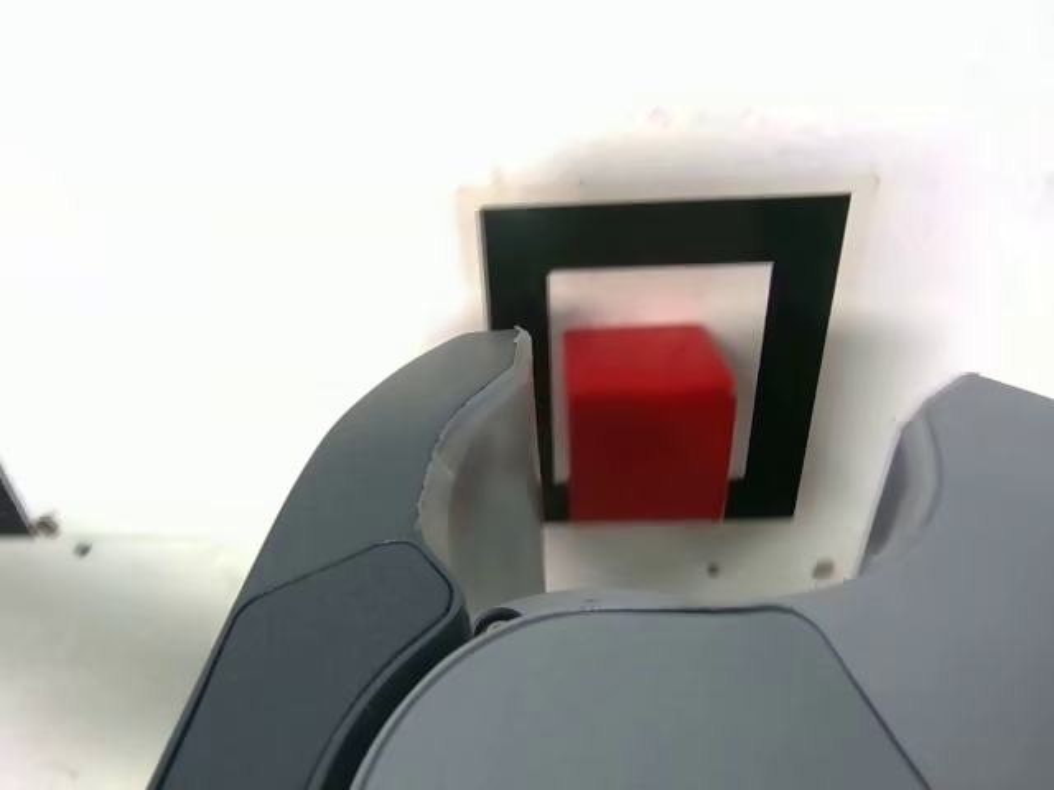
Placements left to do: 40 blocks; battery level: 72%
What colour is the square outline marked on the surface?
Black

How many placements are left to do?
40 blocks

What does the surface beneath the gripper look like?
A white surface with small dark specks

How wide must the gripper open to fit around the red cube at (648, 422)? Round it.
0.04 metres

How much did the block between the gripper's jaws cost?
Can't tell from the photo

